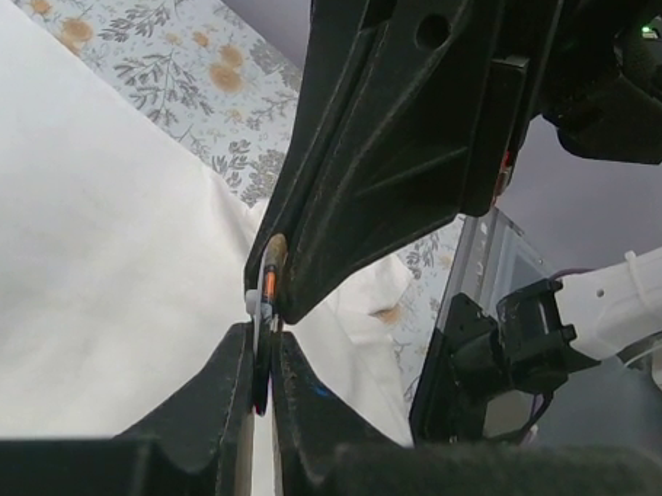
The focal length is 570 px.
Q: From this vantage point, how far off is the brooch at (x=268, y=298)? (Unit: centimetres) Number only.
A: 14.1
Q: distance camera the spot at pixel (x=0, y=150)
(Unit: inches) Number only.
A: 16.7
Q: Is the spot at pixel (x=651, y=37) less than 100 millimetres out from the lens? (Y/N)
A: N.
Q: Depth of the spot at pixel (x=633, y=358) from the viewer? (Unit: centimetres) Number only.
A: 84.7
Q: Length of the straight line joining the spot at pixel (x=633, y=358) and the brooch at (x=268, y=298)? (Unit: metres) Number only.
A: 0.845
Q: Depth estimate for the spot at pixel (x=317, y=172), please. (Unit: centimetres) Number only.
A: 15.0
